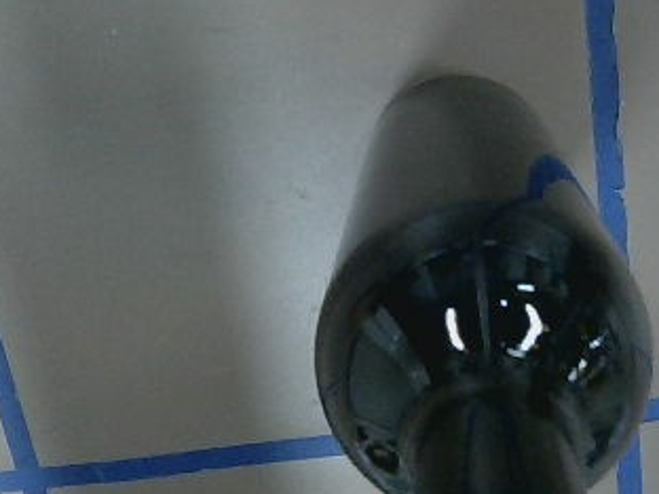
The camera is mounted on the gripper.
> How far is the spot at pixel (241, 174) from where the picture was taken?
35.6 centimetres.
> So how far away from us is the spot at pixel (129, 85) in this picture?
34.9 centimetres.
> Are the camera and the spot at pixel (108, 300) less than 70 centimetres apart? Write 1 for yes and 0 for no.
1
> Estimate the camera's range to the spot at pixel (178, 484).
40.5 centimetres.
